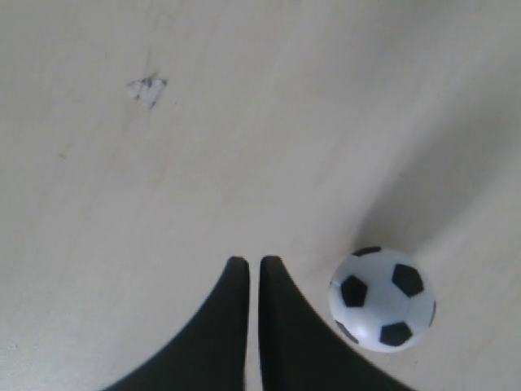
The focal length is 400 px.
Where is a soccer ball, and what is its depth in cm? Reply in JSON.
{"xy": [383, 303], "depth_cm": 12.7}
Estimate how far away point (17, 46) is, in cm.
12.6
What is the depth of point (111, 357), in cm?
16.6
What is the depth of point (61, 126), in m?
0.13
